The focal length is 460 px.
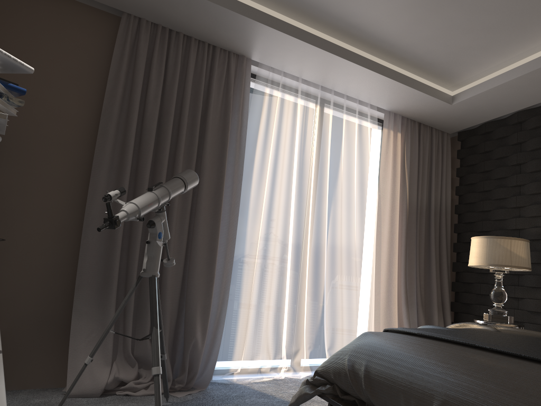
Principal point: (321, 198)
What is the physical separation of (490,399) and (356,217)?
9.70ft

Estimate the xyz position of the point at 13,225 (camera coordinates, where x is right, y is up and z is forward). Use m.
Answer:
(-1.87, -0.16, 2.82)

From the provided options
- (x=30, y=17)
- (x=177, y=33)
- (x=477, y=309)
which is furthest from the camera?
(x=477, y=309)

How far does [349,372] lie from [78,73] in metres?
2.58

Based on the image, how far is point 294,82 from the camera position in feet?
13.3

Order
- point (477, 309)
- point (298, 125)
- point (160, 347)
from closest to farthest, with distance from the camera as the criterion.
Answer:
point (160, 347)
point (298, 125)
point (477, 309)

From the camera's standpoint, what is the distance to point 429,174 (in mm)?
4933

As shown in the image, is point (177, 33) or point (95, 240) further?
point (177, 33)

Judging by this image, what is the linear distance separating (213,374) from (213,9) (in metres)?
2.58

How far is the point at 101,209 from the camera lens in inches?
119

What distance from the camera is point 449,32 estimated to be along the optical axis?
3439 mm

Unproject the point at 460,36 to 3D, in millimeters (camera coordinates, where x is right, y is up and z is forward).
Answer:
(1043, 1212, 3476)

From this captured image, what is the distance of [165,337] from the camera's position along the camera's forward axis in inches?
119

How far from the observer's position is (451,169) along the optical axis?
515 centimetres

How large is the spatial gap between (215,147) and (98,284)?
4.04ft

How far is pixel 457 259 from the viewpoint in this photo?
15.7 ft

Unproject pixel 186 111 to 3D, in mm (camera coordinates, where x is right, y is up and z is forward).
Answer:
(-975, 627, 3350)

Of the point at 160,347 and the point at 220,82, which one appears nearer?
the point at 160,347

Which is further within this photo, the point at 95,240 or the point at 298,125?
the point at 298,125

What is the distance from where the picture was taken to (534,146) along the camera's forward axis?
408 centimetres

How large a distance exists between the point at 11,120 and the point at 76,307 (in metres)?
1.22

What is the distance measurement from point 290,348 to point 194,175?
5.68 ft

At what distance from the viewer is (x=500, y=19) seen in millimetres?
3217
